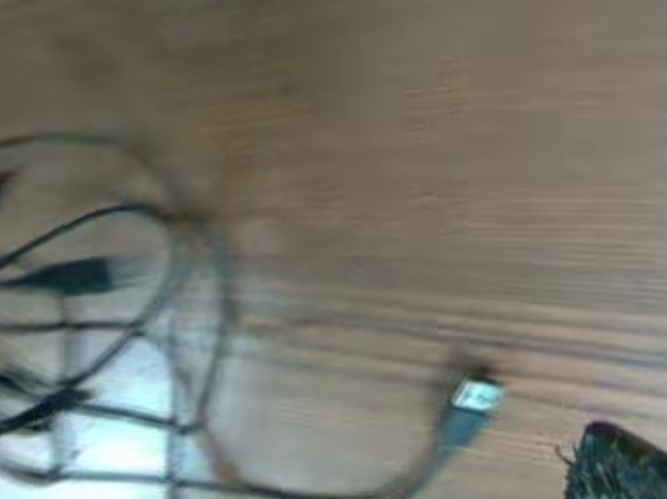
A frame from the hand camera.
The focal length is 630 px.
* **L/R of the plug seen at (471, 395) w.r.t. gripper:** right
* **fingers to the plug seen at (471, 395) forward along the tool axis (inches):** 4.4
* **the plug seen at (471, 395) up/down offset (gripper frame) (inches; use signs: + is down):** 3.3
